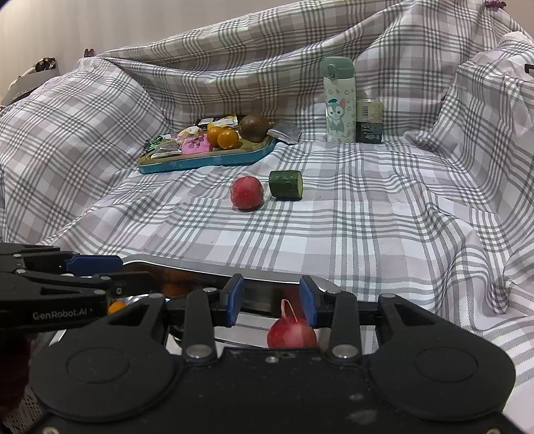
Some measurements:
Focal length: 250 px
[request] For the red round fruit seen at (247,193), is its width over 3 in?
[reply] no
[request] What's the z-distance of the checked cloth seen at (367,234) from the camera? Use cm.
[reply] approximately 24.6 cm
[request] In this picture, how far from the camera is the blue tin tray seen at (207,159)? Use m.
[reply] approximately 0.438 m
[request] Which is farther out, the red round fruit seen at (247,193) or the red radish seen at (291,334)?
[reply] the red round fruit
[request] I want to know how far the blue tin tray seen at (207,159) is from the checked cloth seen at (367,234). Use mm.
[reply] approximately 317 mm
